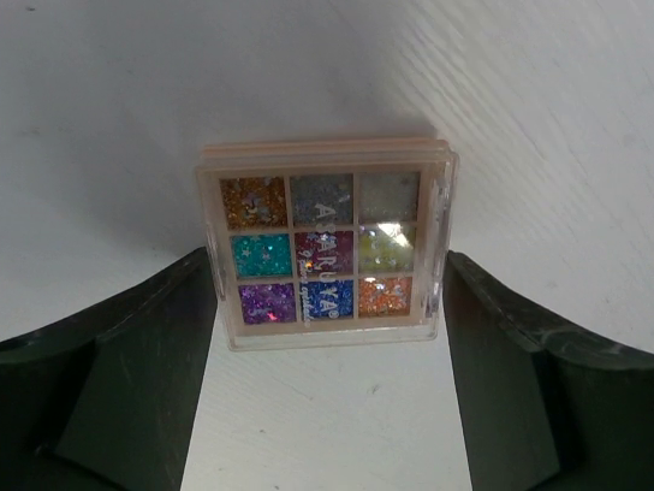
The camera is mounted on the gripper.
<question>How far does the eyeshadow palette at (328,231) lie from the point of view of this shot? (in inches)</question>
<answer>About 5.4 in from the camera.</answer>
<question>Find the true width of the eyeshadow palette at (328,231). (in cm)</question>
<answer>Best guess: 7.2 cm.</answer>
